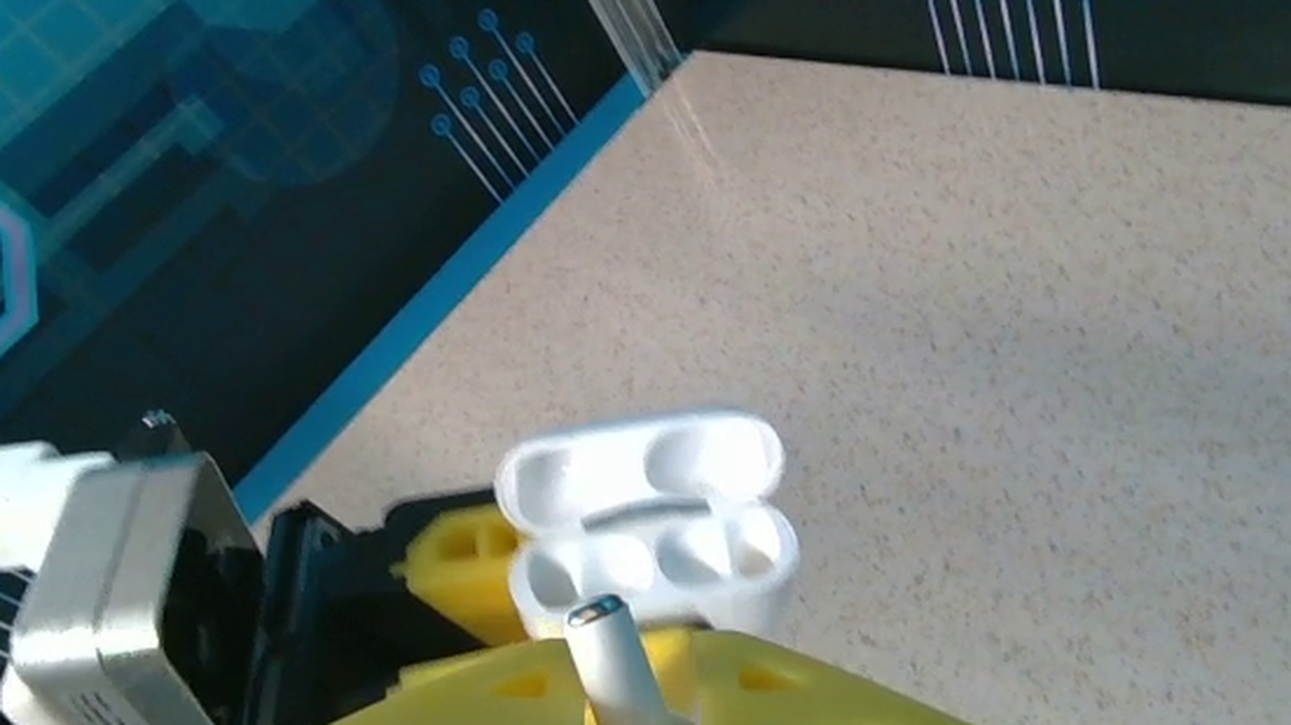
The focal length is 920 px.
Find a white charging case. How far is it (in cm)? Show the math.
Pixel: (644, 511)
Endpoints: (516, 552), (782, 515)
Apparent size = √((782 - 516)² + (552 - 515)²) = 269 px
True size ≈ 5.7 cm
Distance = focal length · true size / apparent size = 920 · 5.7 / 269 = 19.5 cm
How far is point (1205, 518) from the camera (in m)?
0.400
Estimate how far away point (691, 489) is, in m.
0.194
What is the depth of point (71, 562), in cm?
15.2
